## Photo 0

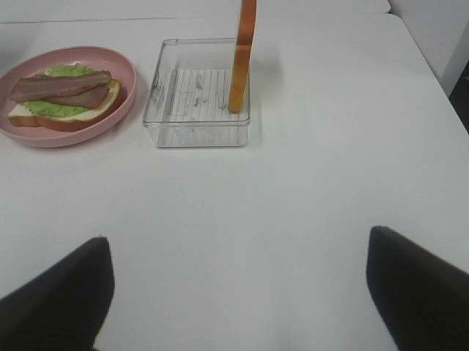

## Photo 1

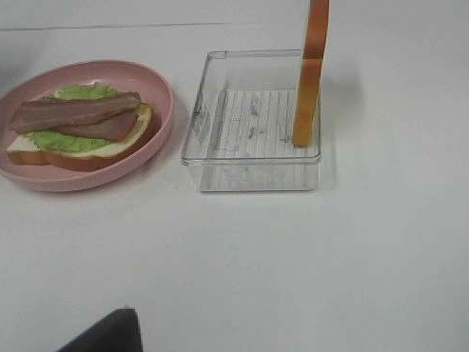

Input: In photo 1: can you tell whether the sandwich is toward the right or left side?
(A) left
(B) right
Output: A
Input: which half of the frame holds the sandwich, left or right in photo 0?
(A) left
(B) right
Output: A
